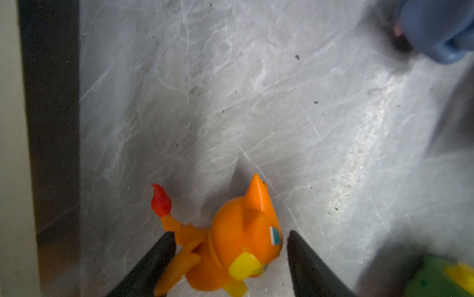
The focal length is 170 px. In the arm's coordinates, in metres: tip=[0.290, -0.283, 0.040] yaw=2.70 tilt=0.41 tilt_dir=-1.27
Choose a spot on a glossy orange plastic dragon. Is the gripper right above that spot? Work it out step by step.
Glossy orange plastic dragon: at (238, 249)
Spot straight below the gripper: (232, 239)
Gap right in the picture ≈ 0.006 m
Gap up in the picture ≈ 0.005 m, after correcting for the viewing angle (in raw pixels, the point is below the landing spot)
Picture right, in the arm's axes = (cos(yaw), sin(yaw)) = (cos(2.70), sin(2.70)) = (-0.904, 0.427)
Picture up, in the arm's axes = (-sin(yaw), cos(yaw)) = (-0.427, -0.904)
Move = gap right × picture right + gap up × picture up = 0.006 × (-0.904, 0.427) + 0.005 × (-0.427, -0.904) = (-0.008, -0.002) m
New position = tip + move = (0.290, -0.283) + (-0.008, -0.002) = (0.282, -0.285) m
Distance to move = √((-0.008)² + (-0.002)²) = 0.008 m
Lined up (within 0.02 m)? 0.008 < 0.02, so yes
